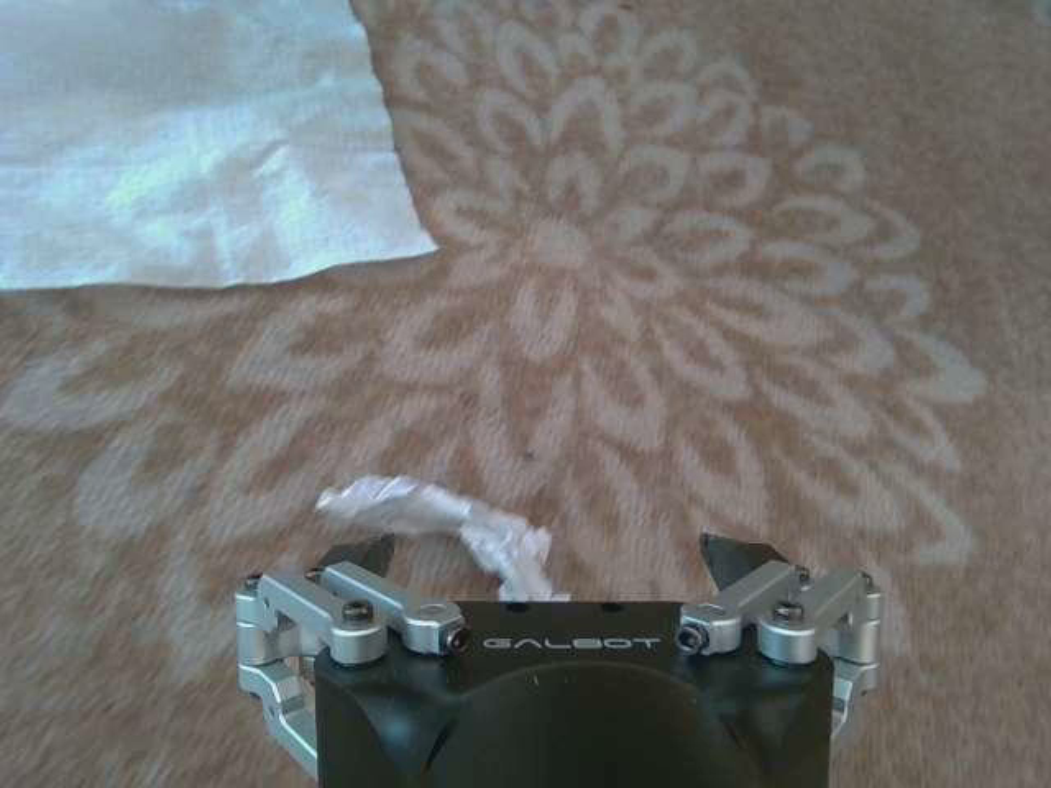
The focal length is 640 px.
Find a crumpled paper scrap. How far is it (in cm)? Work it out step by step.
Location: (440, 522)
Opposite edges: (352, 483), (546, 573)
Size in pixels = √((546 − 352)² + (573 − 483)²) = 214 px
Real size ≈ 8.0 cm
Depth = focal length × real size / size in pixels = 640 × 8.0 / 214 = 23.9 cm
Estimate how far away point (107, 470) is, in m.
0.224
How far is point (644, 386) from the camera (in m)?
0.295
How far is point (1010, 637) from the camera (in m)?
0.278
